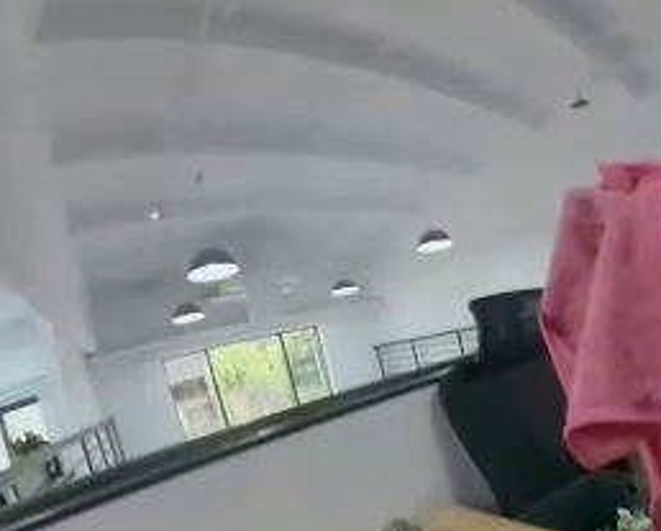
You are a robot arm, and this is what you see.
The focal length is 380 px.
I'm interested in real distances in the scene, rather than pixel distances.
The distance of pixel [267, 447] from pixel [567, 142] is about 18.2ft.
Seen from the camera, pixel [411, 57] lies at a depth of 13.1ft.
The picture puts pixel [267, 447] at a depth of 2.0ft.
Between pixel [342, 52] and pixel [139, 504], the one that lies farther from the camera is pixel [342, 52].
